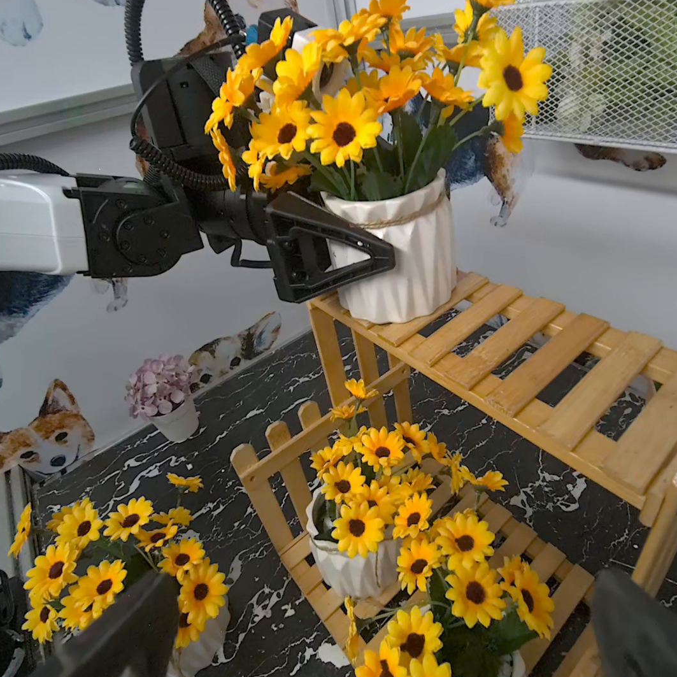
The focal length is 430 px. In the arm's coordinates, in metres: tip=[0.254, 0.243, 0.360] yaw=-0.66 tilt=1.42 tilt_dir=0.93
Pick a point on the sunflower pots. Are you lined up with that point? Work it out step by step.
Sunflower pots: pixel (421, 267)
Going straight down, the gripper lands: below the picture
Error right in the picture ≈ 0.017 m
Error up in the picture ≈ 0.217 m
Picture right, in the arm's axes = (cos(yaw), sin(yaw)) = (cos(-0.66), sin(-0.66)) = (0.790, -0.613)
Picture up, in the arm's axes = (-sin(yaw), cos(yaw)) = (0.613, 0.790)
Move = error right × picture right + error up × picture up = 0.017 × (0.790, -0.613) + 0.217 × (0.613, 0.790) = (0.146, 0.161) m
Goal = tip + move = (0.254, 0.243) + (0.146, 0.161) = (0.400, 0.404) m
Distance to move = √(0.146² + 0.161²) = 0.217 m
Lined up (within 0.02 m)? 0.217 ≥ 0.02, so no
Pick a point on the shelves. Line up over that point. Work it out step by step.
Shelves: pixel (553, 366)
Going straight down, the gripper lands: below the picture
Error right in the picture ≈ 0.085 m
Error up in the picture ≈ 0.146 m
Picture right, in the arm's axes = (cos(yaw), sin(yaw)) = (cos(-0.66), sin(-0.66)) = (0.790, -0.613)
Picture up, in the arm's axes = (-sin(yaw), cos(yaw)) = (0.613, 0.790)
Move = error right × picture right + error up × picture up = 0.085 × (0.790, -0.613) + 0.146 × (0.613, 0.790) = (0.157, 0.063) m
Goal = tip + move = (0.254, 0.243) + (0.157, 0.063) = (0.411, 0.306) m
Distance to move = √(0.157² + 0.063²) = 0.169 m
Lined up before moving (within 0.02 m)? 0.169 ≥ 0.02, so no
